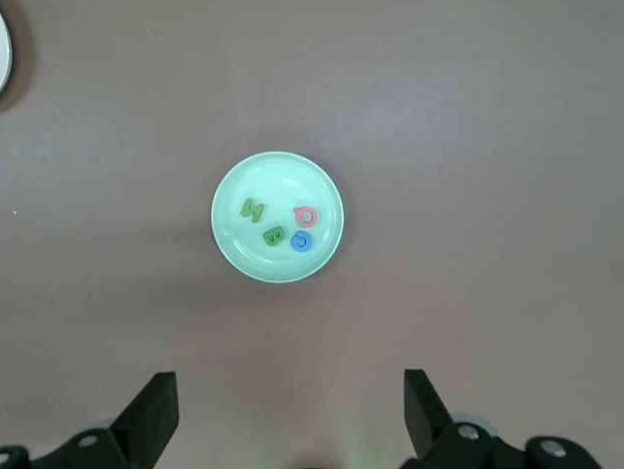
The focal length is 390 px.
depth reading for pixel (x=79, y=126)	23.1 inches
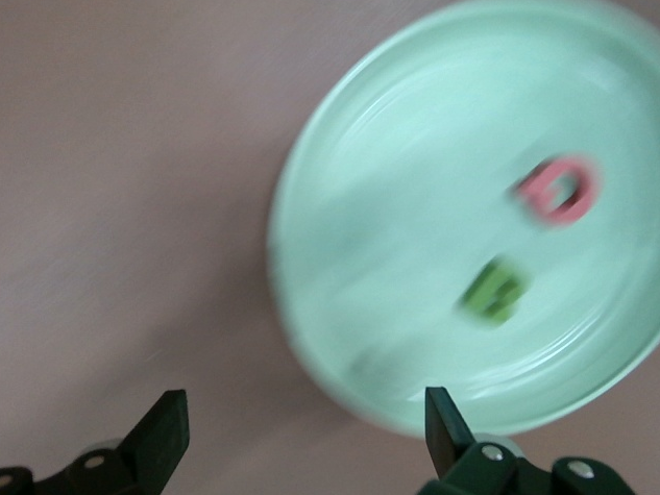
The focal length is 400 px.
depth reading for pixel (x=86, y=35)	6.7 inches
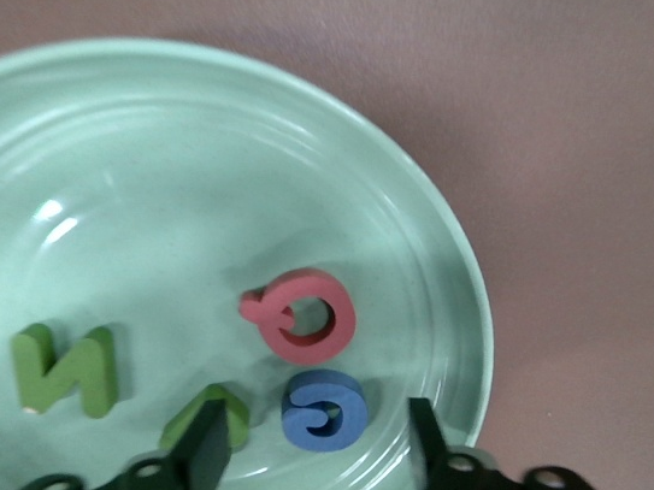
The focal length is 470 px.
depth reading for pixel (x=98, y=443)	6.8 inches
